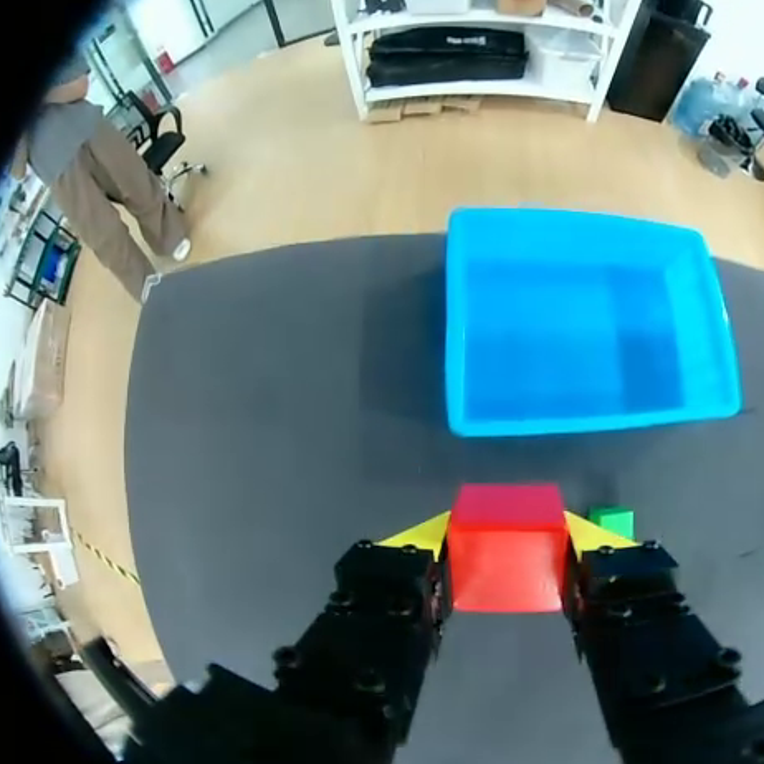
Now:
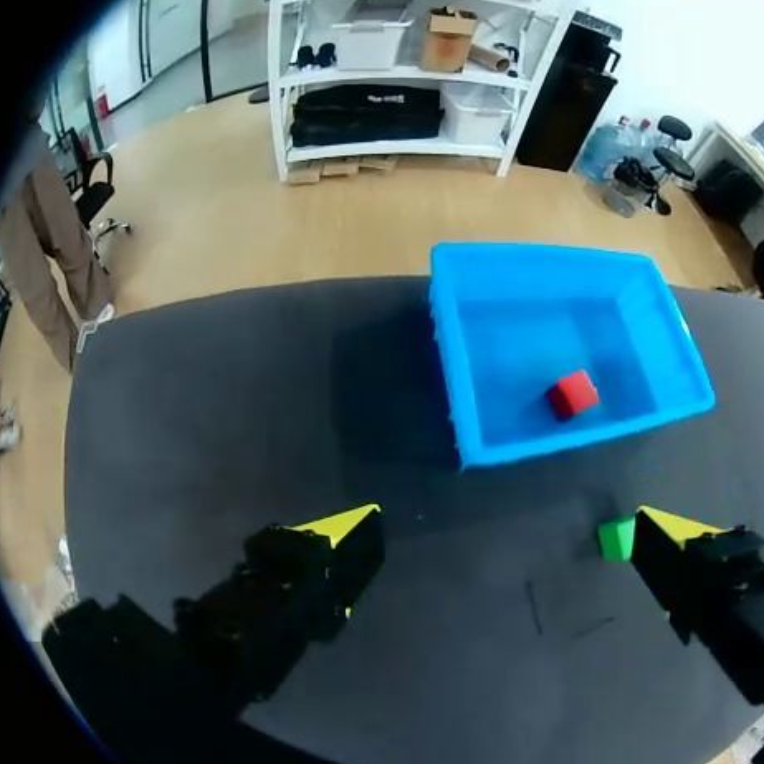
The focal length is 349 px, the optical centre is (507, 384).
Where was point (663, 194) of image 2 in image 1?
[761, 158]
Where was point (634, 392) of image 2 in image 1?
[658, 381]
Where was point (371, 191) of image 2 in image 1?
[455, 130]
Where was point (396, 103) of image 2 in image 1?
[476, 44]
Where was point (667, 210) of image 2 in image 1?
[763, 176]
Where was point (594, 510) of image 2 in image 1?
[588, 496]
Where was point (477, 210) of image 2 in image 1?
[563, 155]
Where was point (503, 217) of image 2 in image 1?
[590, 164]
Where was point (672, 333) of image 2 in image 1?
[710, 323]
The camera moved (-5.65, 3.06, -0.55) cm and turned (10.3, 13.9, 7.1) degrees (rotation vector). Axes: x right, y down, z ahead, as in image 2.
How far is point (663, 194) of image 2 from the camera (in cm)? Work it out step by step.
Same point in image 1: (761, 158)
Lens distortion: too large to triangulate
Estimated depth ≈ 205.3 cm
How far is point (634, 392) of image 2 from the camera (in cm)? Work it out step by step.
Same point in image 1: (658, 381)
Lens distortion: too large to triangulate
Estimated depth ≈ 33.4 cm
